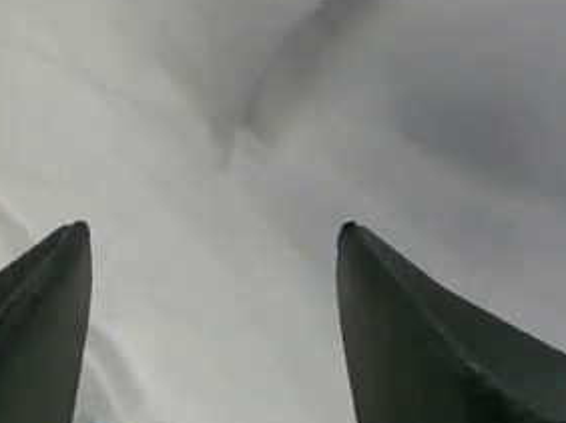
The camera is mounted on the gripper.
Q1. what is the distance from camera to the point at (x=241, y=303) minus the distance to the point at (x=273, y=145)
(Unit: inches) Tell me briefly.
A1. I'd say 1.5 inches.

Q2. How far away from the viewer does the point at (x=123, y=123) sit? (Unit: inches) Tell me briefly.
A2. I'd say 8.0 inches.

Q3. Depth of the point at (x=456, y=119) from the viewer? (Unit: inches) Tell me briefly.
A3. About 6.3 inches.

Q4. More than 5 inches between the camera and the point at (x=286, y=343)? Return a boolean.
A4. true

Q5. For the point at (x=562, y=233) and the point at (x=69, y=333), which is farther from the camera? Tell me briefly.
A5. That's the point at (x=562, y=233).

